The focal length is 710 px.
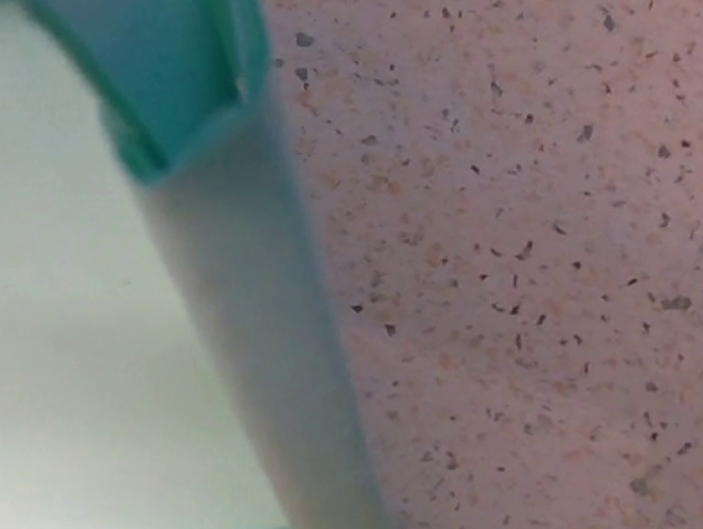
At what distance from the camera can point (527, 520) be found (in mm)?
147

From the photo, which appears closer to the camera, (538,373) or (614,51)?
(538,373)

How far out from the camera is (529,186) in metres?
0.169

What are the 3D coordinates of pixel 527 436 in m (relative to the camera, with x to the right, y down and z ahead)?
(0.039, 0.038, 0.152)

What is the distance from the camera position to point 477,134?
172 millimetres

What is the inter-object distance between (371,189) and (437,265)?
2.3cm

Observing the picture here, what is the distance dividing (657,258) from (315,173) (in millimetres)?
84

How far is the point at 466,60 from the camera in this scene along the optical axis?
0.177 meters

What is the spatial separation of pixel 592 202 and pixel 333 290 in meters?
0.066

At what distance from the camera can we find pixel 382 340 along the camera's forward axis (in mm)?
156

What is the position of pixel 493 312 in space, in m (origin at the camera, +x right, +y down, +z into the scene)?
(0.032, 0.011, 0.160)

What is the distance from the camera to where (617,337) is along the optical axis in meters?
0.160

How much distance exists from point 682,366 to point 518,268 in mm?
45

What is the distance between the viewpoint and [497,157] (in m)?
0.170

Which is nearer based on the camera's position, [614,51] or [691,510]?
[691,510]

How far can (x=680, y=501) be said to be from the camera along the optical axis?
15.1cm

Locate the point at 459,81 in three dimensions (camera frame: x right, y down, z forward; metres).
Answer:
(0.026, -0.044, 0.175)

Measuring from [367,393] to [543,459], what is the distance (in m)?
0.042

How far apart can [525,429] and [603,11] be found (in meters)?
0.109

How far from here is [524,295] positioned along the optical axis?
0.161 m
